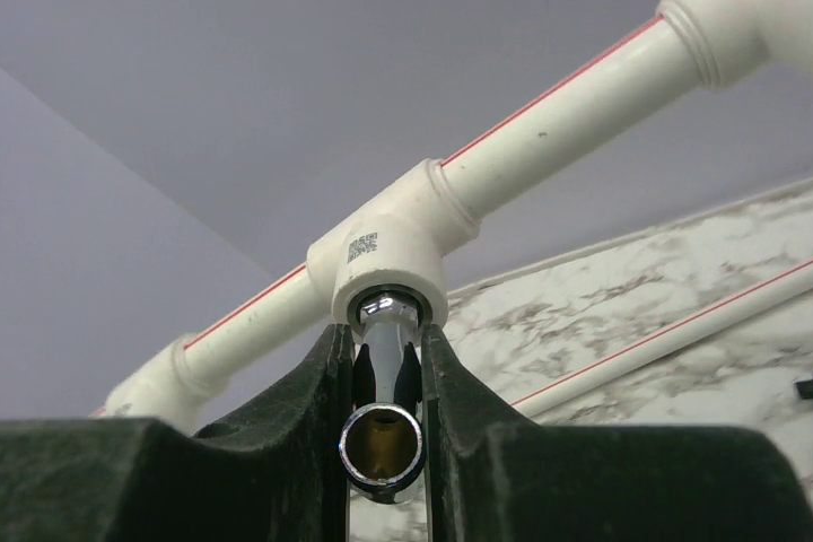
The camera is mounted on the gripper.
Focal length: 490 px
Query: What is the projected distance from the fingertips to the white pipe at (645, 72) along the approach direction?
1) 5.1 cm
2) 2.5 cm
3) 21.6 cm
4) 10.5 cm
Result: 1) 5.1 cm
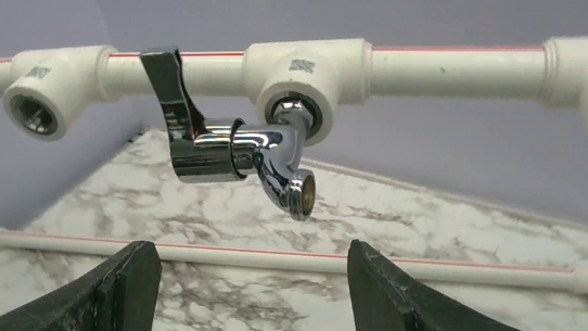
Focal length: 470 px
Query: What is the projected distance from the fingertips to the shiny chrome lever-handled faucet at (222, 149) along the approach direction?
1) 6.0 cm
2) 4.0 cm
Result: 1) 6.0 cm
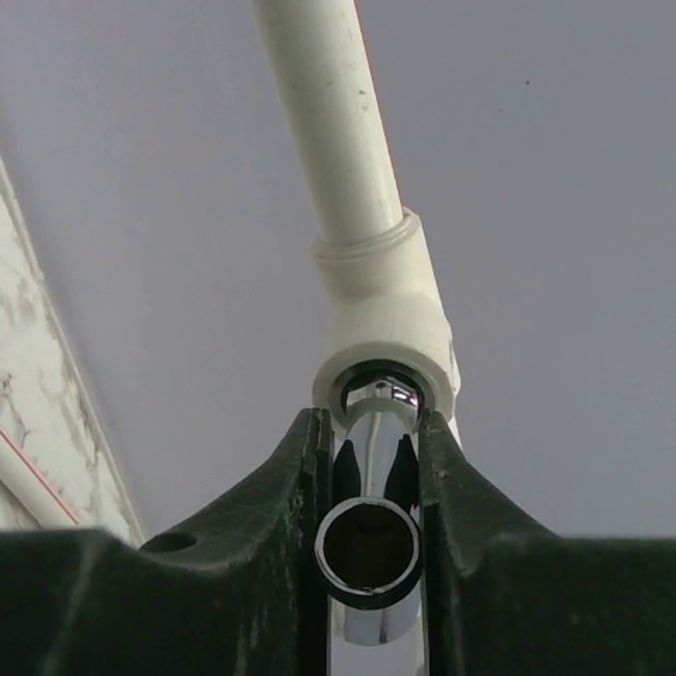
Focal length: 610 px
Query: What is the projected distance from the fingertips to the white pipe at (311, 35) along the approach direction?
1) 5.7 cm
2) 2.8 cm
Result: 1) 5.7 cm
